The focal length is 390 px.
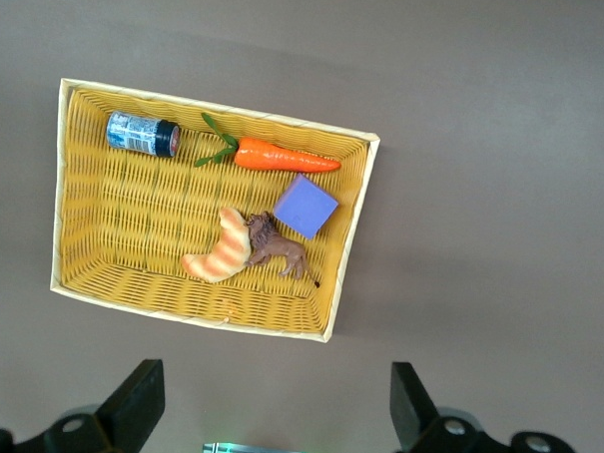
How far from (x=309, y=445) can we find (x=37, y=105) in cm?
66.8

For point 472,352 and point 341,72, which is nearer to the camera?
point 341,72

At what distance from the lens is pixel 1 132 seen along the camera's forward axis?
1.754 feet

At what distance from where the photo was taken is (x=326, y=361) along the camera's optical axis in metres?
0.617

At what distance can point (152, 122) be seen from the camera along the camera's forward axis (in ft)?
1.613

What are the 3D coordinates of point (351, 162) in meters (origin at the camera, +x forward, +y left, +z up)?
(0.521, -0.067, 0.087)

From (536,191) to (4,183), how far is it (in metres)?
0.770

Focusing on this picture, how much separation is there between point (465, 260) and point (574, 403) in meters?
0.333

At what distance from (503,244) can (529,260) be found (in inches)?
2.02

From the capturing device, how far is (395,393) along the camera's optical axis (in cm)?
13.8

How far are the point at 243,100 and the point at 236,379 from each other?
431 mm

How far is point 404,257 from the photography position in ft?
1.909

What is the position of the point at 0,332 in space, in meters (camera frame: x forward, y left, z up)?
(0.597, 0.466, -0.165)

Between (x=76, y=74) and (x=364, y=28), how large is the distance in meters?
0.392

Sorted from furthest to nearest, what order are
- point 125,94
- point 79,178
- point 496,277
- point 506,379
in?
point 506,379 → point 496,277 → point 79,178 → point 125,94

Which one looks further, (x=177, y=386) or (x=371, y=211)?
(x=177, y=386)

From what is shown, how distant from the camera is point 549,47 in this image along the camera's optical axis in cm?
52.3

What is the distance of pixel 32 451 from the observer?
3.98 inches

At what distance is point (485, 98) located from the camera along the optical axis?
1.757 feet

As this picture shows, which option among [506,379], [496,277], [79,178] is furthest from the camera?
[506,379]

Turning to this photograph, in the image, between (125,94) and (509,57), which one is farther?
(509,57)

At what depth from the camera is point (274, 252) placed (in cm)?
54.2

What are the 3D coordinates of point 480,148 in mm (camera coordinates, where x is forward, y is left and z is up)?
(550, -257, 113)
